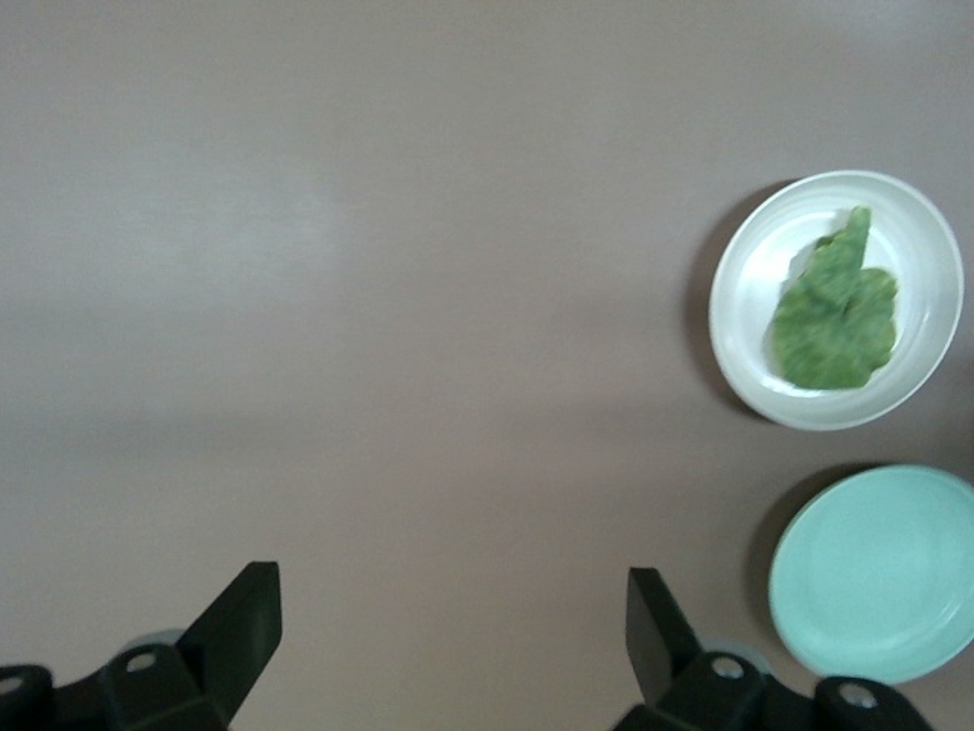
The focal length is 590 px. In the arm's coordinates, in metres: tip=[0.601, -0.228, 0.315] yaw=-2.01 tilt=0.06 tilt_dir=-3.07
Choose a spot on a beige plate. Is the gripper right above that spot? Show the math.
Beige plate: at (746, 305)
Going straight down, the gripper lands at: (467, 393)
Gap right in the picture ~ 0.224 m
Gap up in the picture ~ 0.067 m
Picture right, in the arm's axes = (cos(yaw), sin(yaw)) = (cos(-2.01), sin(-2.01)) = (-0.425, -0.905)
Picture up, in the arm's axes = (-sin(yaw), cos(yaw)) = (0.905, -0.425)
Move = gap right * picture right + gap up * picture up = 0.224 * (-0.425, -0.905) + 0.067 * (0.905, -0.425) = (-0.035, -0.231) m
New position = tip + move = (0.601, -0.228) + (-0.035, -0.231) = (0.566, -0.459) m
Length of the move = sqrt((-0.035)**2 + (-0.231)**2) = 0.234 m
Lined up (within 0.02 m)? 0.234 >= 0.02, so no
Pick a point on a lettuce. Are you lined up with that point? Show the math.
Lettuce: at (833, 314)
Going straight down, the gripper lands at: (467, 393)
Gap right in the picture ~ 0.288 m
Gap up in the picture ~ 0.059 m
Picture right, in the arm's axes = (cos(yaw), sin(yaw)) = (cos(-2.01), sin(-2.01)) = (-0.425, -0.905)
Picture up, in the arm's axes = (-sin(yaw), cos(yaw)) = (0.905, -0.425)
Move = gap right * picture right + gap up * picture up = 0.288 * (-0.425, -0.905) + 0.059 * (0.905, -0.425) = (-0.069, -0.286) m
New position = tip + move = (0.601, -0.228) + (-0.069, -0.286) = (0.532, -0.514) m
Length of the move = sqrt((-0.069)**2 + (-0.286)**2) = 0.294 m
Lined up (within 0.02 m)? 0.294 >= 0.02, so no
